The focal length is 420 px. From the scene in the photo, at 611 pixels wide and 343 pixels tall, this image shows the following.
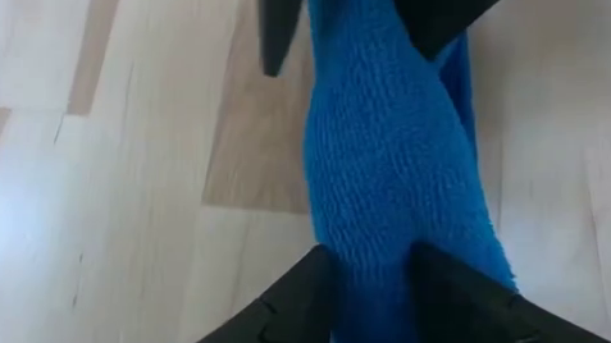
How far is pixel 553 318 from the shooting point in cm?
6.3

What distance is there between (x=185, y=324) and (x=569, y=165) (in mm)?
118

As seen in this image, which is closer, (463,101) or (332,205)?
(332,205)

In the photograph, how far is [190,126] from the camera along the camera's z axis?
12.9 centimetres

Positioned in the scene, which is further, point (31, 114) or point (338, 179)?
point (31, 114)

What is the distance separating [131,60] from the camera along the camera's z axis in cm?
13.6

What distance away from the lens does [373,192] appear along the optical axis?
0.099m

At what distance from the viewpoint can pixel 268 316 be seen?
0.067 meters

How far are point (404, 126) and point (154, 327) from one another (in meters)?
0.086

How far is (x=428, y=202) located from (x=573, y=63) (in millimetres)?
71

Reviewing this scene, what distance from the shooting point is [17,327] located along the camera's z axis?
4.75 inches

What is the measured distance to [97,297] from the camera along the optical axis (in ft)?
0.395

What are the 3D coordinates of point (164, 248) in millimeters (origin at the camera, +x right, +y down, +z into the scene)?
(-40, 22, 121)

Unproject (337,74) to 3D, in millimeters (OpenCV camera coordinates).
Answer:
(8, -25, 108)

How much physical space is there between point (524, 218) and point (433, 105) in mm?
43

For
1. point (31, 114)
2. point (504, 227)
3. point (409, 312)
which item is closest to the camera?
point (409, 312)

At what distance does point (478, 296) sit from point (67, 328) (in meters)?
0.110

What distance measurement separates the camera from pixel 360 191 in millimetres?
99

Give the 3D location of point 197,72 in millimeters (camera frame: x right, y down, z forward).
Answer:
(-33, -31, 133)

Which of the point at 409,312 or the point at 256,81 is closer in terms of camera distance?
the point at 409,312

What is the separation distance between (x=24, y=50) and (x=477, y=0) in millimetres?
138

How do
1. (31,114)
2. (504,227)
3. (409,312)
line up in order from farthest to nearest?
1. (31,114)
2. (504,227)
3. (409,312)

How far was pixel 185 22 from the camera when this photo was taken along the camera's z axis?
13.8 cm
